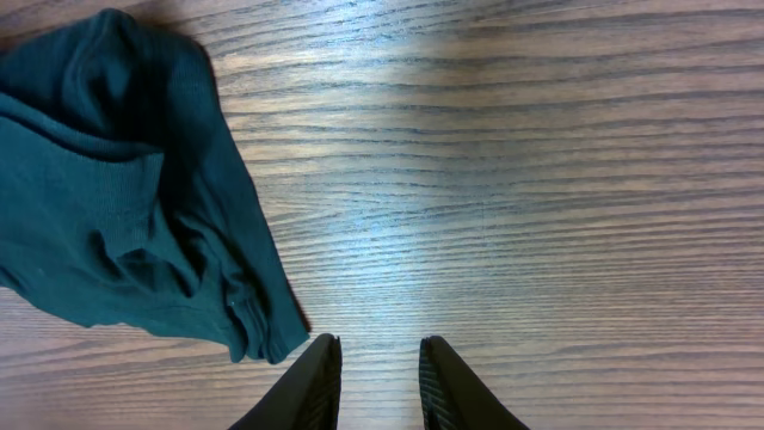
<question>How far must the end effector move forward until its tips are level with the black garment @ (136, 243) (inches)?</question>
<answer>2.8</answer>
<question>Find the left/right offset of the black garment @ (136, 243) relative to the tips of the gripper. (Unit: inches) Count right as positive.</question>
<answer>-4.0</answer>
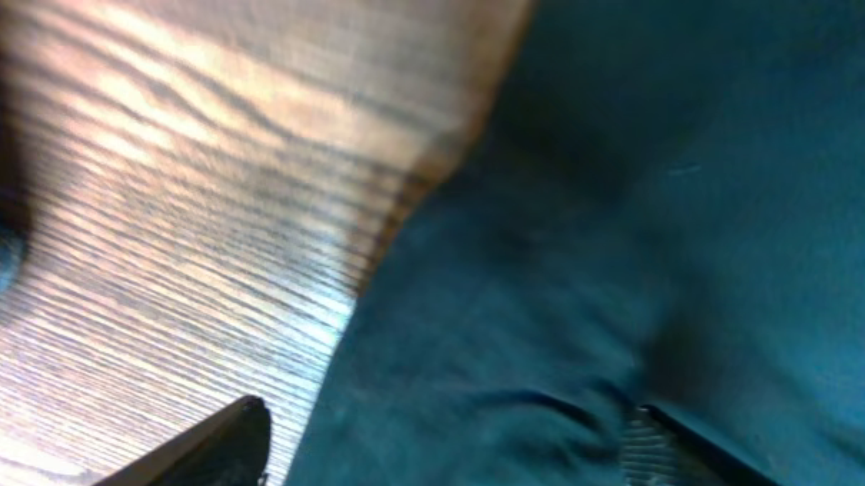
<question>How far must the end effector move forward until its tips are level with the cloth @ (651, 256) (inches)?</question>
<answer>0.7</answer>
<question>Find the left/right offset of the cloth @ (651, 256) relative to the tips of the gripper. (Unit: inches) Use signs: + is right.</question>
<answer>1.7</answer>
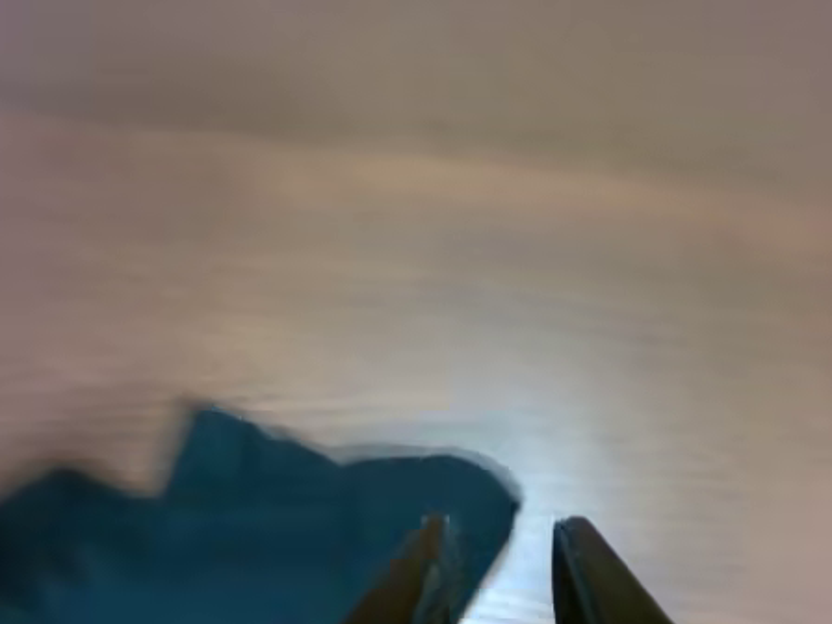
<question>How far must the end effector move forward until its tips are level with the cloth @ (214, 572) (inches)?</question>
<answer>8.2</answer>
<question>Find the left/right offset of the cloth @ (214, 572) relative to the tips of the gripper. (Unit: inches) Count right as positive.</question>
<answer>-7.3</answer>
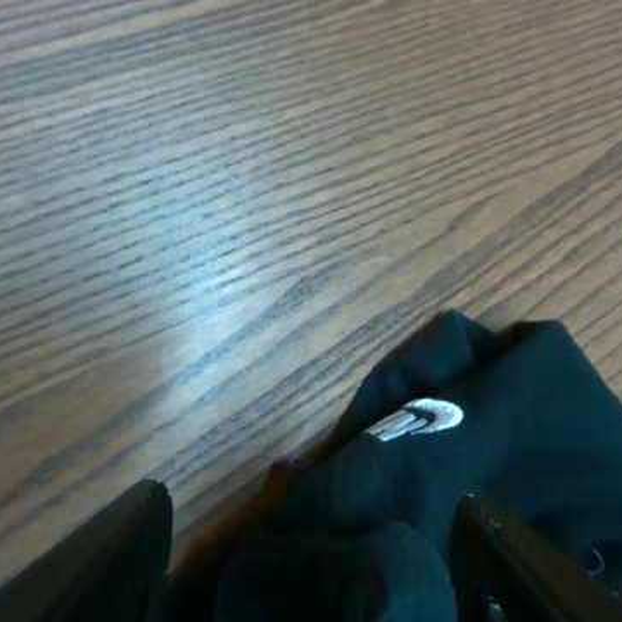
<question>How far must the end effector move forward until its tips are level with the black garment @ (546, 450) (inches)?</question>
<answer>3.7</answer>
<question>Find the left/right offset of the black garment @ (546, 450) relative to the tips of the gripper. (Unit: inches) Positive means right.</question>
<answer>3.4</answer>
